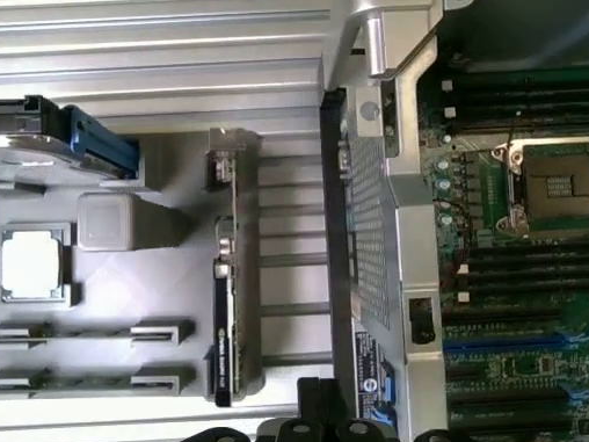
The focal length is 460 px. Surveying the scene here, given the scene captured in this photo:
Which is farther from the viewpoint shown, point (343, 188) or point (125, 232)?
point (343, 188)

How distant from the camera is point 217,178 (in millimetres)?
311

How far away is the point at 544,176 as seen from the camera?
1.166ft

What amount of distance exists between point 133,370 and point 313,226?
0.592 ft

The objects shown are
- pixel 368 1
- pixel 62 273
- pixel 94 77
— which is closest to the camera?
pixel 368 1

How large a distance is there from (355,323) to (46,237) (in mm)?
244

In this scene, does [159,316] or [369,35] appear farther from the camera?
[159,316]

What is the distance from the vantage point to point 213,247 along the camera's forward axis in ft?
1.17

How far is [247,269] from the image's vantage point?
0.36m

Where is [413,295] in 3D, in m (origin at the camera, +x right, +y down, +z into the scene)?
(0.051, 0.032, 0.199)

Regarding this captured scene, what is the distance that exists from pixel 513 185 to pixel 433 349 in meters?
0.21

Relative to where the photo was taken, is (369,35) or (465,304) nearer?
(369,35)

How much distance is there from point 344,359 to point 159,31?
30.5 cm

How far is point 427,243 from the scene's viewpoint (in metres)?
0.20

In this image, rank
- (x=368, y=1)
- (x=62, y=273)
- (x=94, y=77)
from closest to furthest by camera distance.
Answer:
1. (x=368, y=1)
2. (x=62, y=273)
3. (x=94, y=77)

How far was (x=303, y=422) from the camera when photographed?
0.11 m

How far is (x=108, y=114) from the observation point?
370 mm

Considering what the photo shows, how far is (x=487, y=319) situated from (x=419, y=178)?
0.18 metres

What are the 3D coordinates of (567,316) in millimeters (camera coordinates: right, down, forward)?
(210, 73, 353)

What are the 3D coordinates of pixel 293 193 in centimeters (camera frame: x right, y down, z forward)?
(-0.1, -2.3, 37.4)

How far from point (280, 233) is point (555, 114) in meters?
0.24

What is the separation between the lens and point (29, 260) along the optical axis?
338 millimetres

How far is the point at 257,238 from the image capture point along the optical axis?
37.1 cm
